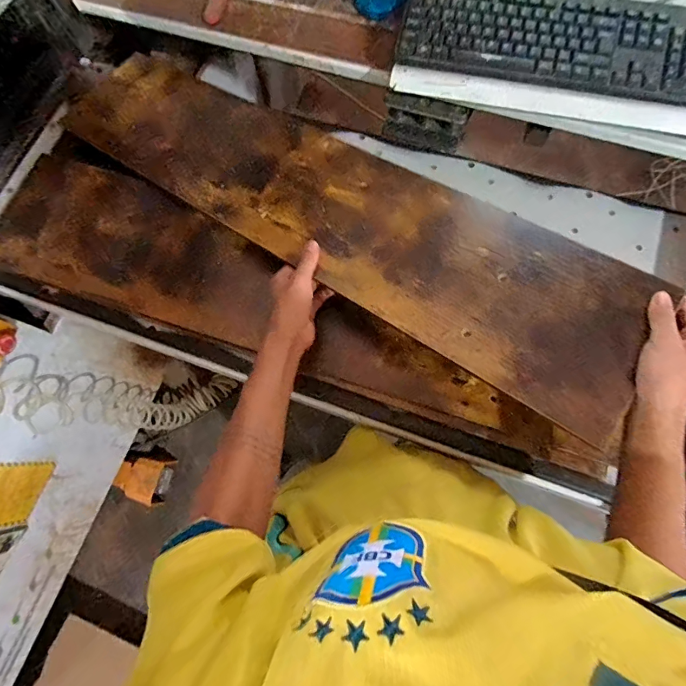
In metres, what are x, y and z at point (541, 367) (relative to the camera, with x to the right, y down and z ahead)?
(0.220, 0.026, 0.477)

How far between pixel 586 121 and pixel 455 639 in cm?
64.1

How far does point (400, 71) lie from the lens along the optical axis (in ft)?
1.915

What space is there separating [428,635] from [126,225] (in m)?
0.704

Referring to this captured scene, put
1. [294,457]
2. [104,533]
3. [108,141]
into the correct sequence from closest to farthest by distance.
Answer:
[108,141]
[294,457]
[104,533]

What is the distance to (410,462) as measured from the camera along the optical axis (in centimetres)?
49.8

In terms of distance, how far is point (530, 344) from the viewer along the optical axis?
48.8 cm

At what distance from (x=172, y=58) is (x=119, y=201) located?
66.7 cm

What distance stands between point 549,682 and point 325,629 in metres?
0.093

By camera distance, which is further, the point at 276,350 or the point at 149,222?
the point at 149,222

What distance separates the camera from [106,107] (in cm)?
75.8

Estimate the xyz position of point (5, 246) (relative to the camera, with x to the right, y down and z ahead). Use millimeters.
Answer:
(-550, -159, 682)

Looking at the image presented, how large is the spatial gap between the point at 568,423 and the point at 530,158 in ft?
5.228

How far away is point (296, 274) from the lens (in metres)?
0.558

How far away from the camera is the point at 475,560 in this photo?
0.242 m

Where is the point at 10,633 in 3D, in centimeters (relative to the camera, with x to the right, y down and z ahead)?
(-83.3, 72.0, 112.8)

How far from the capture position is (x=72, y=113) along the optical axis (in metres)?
0.764

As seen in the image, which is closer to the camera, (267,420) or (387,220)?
(267,420)

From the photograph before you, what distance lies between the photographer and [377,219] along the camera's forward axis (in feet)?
1.884

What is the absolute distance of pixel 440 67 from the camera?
0.570m

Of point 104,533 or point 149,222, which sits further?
point 104,533

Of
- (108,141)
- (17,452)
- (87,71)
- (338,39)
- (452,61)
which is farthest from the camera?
(17,452)

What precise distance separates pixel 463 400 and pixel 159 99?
73.4 cm
